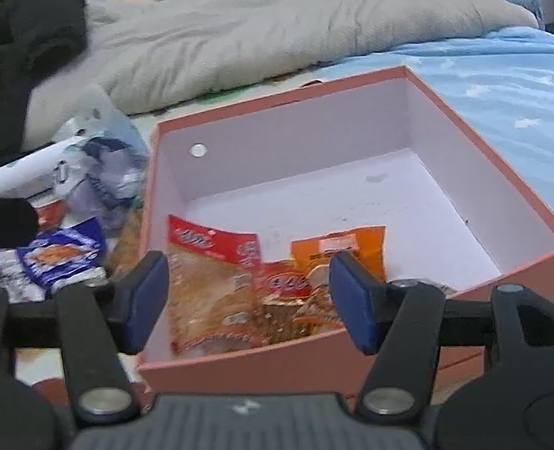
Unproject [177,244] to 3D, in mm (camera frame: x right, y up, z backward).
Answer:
(-95, -20, -460)

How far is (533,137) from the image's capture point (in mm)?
572

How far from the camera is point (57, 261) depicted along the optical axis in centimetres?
50.3

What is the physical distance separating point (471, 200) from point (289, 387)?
0.877ft

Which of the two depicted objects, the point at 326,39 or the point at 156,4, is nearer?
the point at 326,39

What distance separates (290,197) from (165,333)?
0.850 feet

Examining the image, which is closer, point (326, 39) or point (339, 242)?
point (339, 242)

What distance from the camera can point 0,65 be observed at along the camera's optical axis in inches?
30.98

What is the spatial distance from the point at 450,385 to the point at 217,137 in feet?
1.24

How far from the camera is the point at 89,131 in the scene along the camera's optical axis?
721 mm

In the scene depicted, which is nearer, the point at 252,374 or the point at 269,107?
the point at 252,374

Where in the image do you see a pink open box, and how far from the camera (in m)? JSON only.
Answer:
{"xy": [495, 160], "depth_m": 0.379}

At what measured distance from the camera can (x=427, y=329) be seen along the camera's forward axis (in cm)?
8.1

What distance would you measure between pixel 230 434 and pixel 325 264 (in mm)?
362

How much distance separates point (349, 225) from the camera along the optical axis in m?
0.52

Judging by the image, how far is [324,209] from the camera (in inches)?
21.66

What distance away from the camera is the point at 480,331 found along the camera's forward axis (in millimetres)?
89

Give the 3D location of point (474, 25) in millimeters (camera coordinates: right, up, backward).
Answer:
(374, 358, -790)
